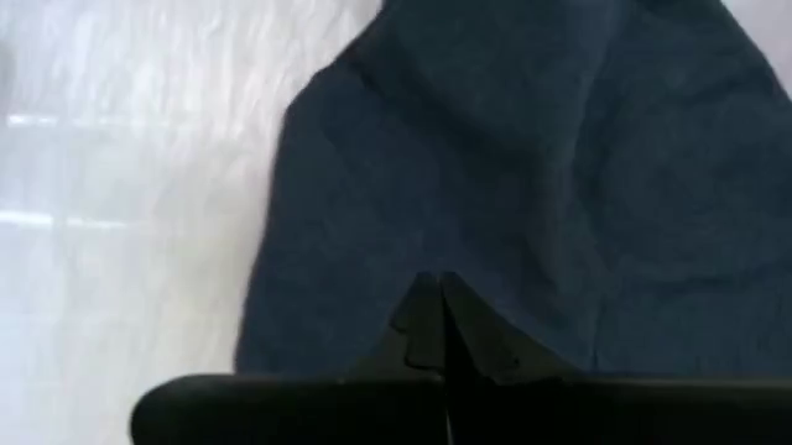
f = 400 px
The navy cloth near (634, 223) sits 158 millimetres from the gripper's fingertips.
